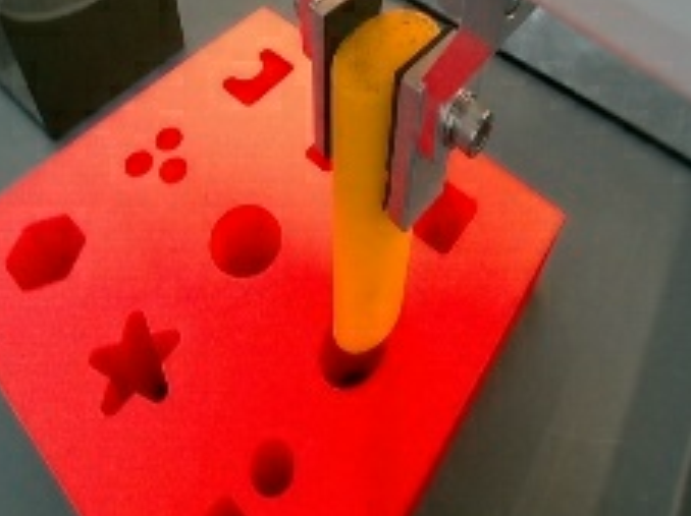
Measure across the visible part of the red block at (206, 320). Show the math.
Real size ≈ 23.2 cm
Edges: (12, 188), (429, 472)
Apparent size = √((429 - 12)² + (472 - 188)²) = 505 px
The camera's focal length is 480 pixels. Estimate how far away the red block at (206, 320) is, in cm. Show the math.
Distance = focal length · real size / apparent size = 480 · 23.2 / 505 = 22.1 cm
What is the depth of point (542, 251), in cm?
24.2
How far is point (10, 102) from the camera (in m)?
0.357
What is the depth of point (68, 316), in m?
0.213
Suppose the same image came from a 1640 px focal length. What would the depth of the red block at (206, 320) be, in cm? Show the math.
Distance = focal length · real size / apparent size = 1640 · 23.2 / 505 = 75.3 cm
